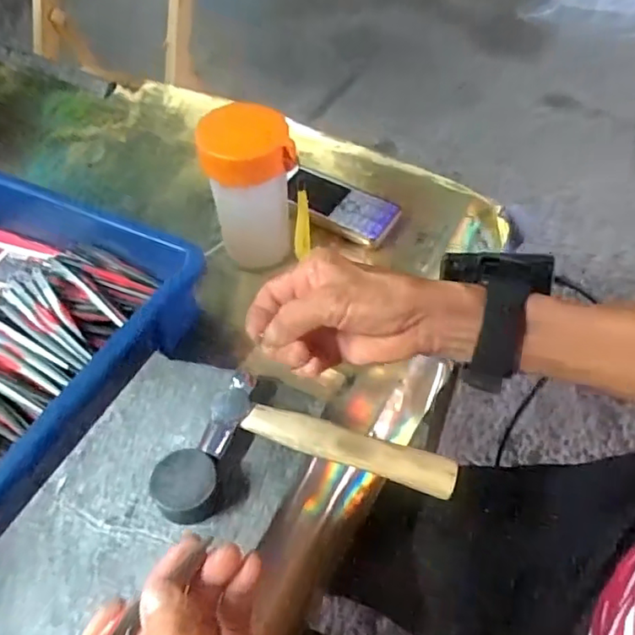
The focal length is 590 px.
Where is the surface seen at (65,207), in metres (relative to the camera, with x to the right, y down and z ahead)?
(-0.206, -0.090, 0.486)

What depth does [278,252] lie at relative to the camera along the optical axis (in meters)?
0.532

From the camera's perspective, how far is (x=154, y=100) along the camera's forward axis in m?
0.687

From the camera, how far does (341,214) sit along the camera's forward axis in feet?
1.817

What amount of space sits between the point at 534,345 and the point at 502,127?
1.288m

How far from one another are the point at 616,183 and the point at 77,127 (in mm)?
1173

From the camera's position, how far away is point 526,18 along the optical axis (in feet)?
6.100

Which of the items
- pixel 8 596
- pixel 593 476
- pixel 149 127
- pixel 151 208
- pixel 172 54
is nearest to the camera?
pixel 8 596

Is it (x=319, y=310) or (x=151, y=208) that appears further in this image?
(x=151, y=208)

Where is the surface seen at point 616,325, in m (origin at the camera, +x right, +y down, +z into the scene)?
(0.166, 0.004, 0.329)

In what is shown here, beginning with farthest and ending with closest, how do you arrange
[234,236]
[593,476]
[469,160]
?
[469,160]
[234,236]
[593,476]

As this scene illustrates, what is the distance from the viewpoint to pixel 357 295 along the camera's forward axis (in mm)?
334

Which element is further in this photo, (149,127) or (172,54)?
(172,54)

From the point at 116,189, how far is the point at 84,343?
0.710 feet

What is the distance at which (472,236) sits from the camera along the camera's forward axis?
0.569 m

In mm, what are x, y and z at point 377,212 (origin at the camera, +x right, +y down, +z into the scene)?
(56, -98, 554)

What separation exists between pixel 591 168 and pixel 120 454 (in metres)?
1.323

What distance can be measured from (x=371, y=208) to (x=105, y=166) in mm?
279

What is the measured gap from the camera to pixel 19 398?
1.314 ft

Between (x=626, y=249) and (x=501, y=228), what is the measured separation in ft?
2.690

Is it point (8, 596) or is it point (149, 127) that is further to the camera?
point (149, 127)

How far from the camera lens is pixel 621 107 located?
60.18 inches

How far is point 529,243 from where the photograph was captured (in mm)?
1224
